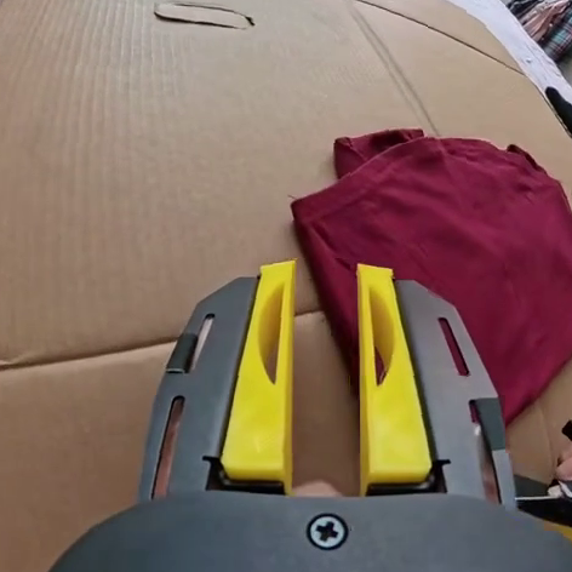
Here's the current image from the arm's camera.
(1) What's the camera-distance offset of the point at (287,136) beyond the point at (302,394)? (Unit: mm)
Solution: 94 millimetres
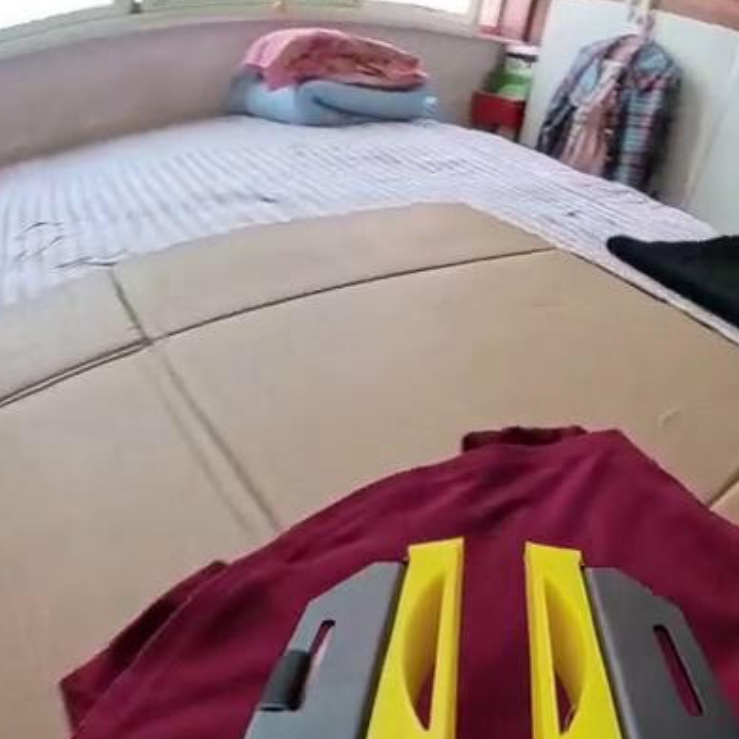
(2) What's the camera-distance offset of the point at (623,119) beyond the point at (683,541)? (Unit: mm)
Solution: 2292 millimetres
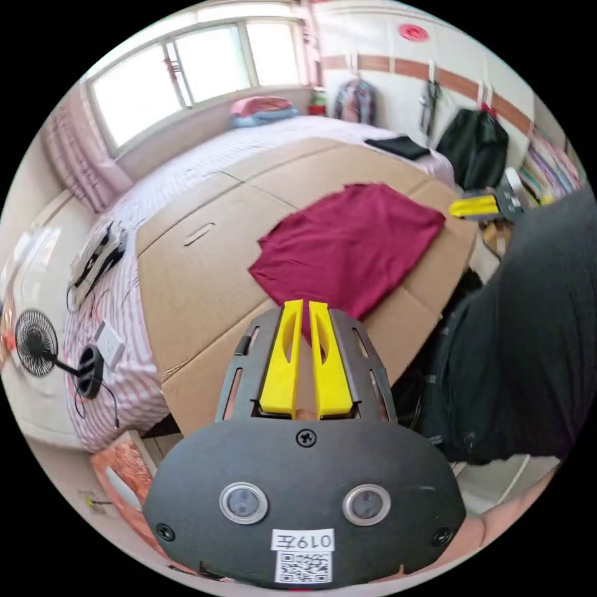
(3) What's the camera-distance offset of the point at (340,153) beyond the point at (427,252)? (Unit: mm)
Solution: 397 millimetres
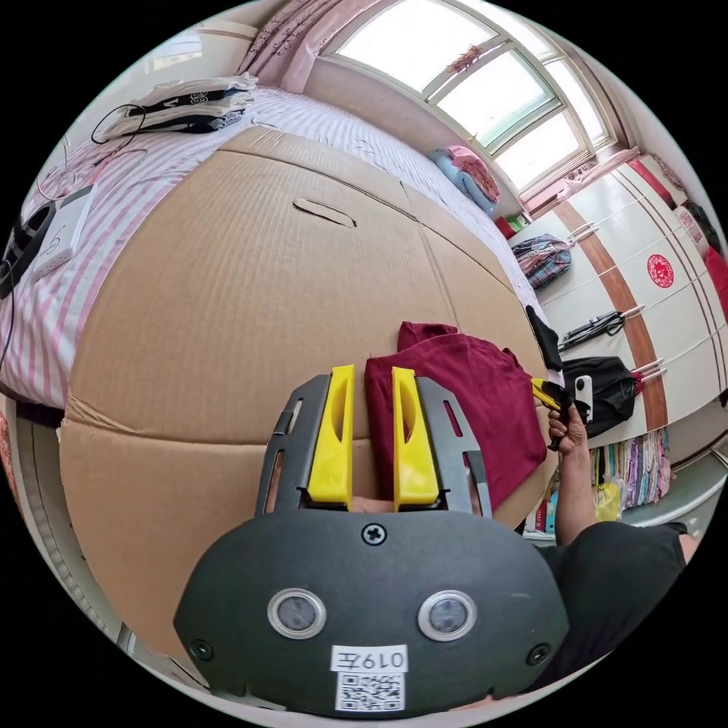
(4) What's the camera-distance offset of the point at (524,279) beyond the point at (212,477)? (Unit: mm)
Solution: 1524 millimetres
